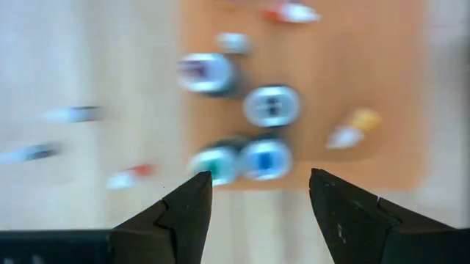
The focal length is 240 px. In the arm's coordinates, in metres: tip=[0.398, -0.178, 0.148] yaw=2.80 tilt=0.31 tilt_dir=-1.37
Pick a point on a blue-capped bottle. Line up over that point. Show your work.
Blue-capped bottle: pixel (266, 158)
Spot straight below the gripper: (265, 152)
Gap right in the image ≈ 0.000 m
Gap up in the image ≈ -0.004 m
Image right, in the arm's axes = (cos(yaw), sin(yaw)) = (cos(2.80), sin(2.80)) = (-0.942, 0.335)
Image up, in the arm's axes = (-sin(yaw), cos(yaw)) = (-0.335, -0.942)
Move = gap right × image right + gap up × image up = 0.000 × (-0.942, 0.335) + (-0.004) × (-0.335, -0.942) = (0.001, 0.004) m
Target = tip + move = (0.398, -0.178) + (0.001, 0.004) = (0.399, -0.174) m
Length of the move = √(0.001² + 0.004²) = 0.004 m
Lined up before moving (within 0.02 m)? 0.004 < 0.02, so yes
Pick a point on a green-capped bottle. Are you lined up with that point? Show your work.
Green-capped bottle: pixel (215, 163)
Spot straight below the gripper: (265, 152)
Gap right in the image ≈ -0.037 m
Gap up in the image ≈ -0.007 m
Image right, in the arm's axes = (cos(yaw), sin(yaw)) = (cos(2.80), sin(2.80)) = (-0.942, 0.335)
Image up, in the arm's axes = (-sin(yaw), cos(yaw)) = (-0.335, -0.942)
Move = gap right × image right + gap up × image up = -0.037 × (-0.942, 0.335) + (-0.007) × (-0.335, -0.942) = (0.037, -0.006) m
Target = tip + move = (0.398, -0.178) + (0.037, -0.006) = (0.435, -0.184) m
Length of the move = √(0.037² + (-0.006)²) = 0.037 m
Lined up (within 0.02 m)? 0.037 ≥ 0.02, so no
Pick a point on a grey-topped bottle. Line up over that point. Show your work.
Grey-topped bottle: pixel (272, 105)
Spot straight below the gripper: (265, 152)
Gap right in the image ≈ 0.003 m
Gap up in the image ≈ 0.037 m
Image right, in the arm's axes = (cos(yaw), sin(yaw)) = (cos(2.80), sin(2.80)) = (-0.942, 0.335)
Image up, in the arm's axes = (-sin(yaw), cos(yaw)) = (-0.335, -0.942)
Move = gap right × image right + gap up × image up = 0.003 × (-0.942, 0.335) + 0.037 × (-0.335, -0.942) = (-0.015, -0.034) m
Target = tip + move = (0.398, -0.178) + (-0.015, -0.034) = (0.383, -0.212) m
Length of the move = √((-0.015)² + (-0.034)²) = 0.037 m
Lined up before moving (within 0.02 m)? 0.037 ≥ 0.02, so no
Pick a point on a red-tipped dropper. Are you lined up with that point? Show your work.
Red-tipped dropper: pixel (289, 12)
Spot straight below the gripper: (265, 152)
Gap right in the image ≈ 0.019 m
Gap up in the image ≈ 0.129 m
Image right, in the arm's axes = (cos(yaw), sin(yaw)) = (cos(2.80), sin(2.80)) = (-0.942, 0.335)
Image up, in the arm's axes = (-sin(yaw), cos(yaw)) = (-0.335, -0.942)
Move = gap right × image right + gap up × image up = 0.019 × (-0.942, 0.335) + 0.129 × (-0.335, -0.942) = (-0.061, -0.115) m
Target = tip + move = (0.398, -0.178) + (-0.061, -0.115) = (0.337, -0.293) m
Length of the move = √((-0.061)² + (-0.115)²) = 0.130 m
Lined up (within 0.02 m)? 0.130 ≥ 0.02, so no
